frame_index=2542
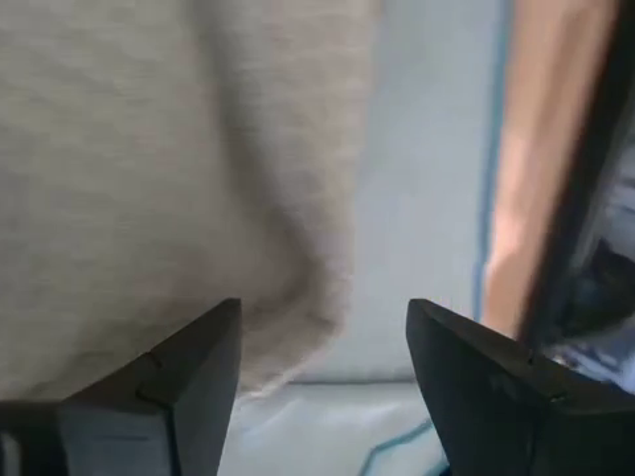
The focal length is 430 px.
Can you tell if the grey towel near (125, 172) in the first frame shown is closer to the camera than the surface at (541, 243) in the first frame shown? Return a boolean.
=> true
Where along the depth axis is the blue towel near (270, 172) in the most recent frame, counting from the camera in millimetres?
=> Its depth is about 118 mm.
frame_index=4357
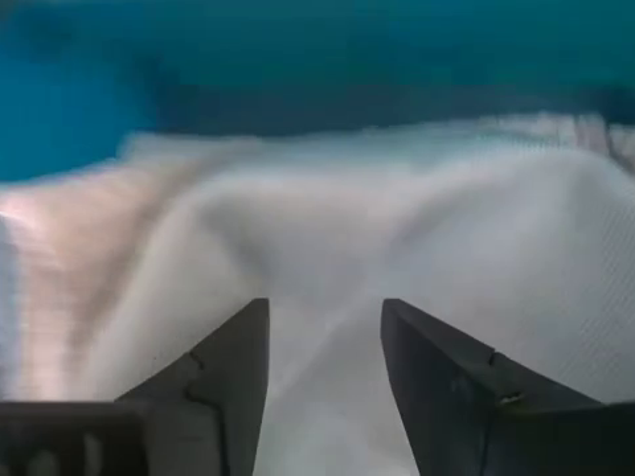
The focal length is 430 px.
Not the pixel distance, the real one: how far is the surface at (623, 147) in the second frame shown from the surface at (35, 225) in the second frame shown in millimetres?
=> 159 mm or so.
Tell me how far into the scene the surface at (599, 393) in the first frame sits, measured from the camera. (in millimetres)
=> 64 mm.
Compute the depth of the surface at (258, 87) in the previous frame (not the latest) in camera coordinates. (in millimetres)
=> About 107 mm from the camera.
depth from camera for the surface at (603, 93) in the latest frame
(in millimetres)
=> The camera is 129 mm from the surface at (603, 93) in the latest frame.
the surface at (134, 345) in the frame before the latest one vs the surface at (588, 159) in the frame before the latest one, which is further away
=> The surface at (588, 159) in the frame before the latest one is more distant.
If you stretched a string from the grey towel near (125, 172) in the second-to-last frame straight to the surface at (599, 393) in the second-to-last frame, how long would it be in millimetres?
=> My estimate is 100 mm.
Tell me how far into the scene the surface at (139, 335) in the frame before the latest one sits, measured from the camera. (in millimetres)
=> Estimated at 118 mm.
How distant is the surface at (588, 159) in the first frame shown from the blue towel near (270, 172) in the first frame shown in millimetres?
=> I'd say 215 mm.
